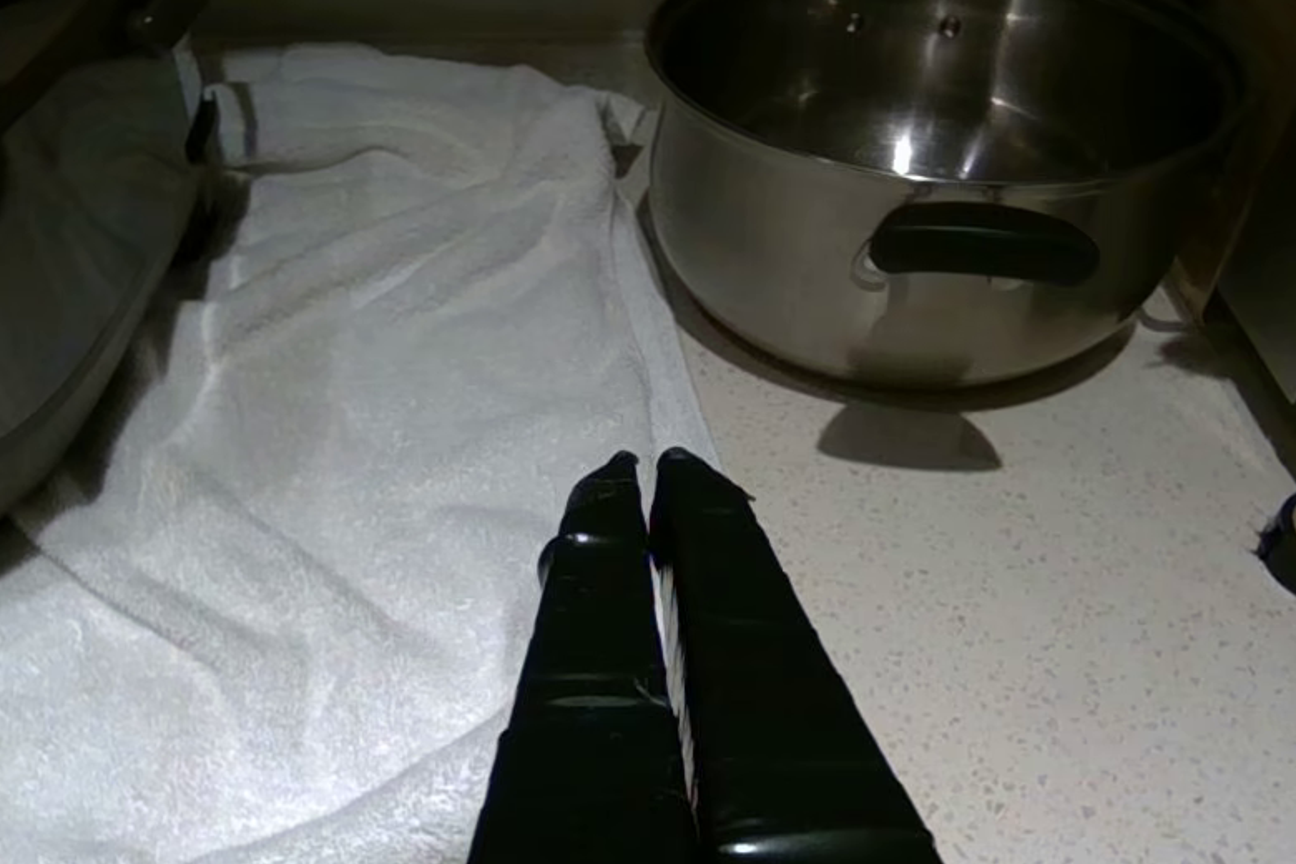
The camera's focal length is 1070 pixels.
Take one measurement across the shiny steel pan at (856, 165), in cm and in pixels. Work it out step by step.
True span ≈ 21.1 cm
Edge pixels: (650, 165), (1195, 165)
Span in pixels = 1195 − 650 = 545 px
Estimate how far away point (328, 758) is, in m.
0.34
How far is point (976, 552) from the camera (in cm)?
40.4
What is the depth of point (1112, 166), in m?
0.51
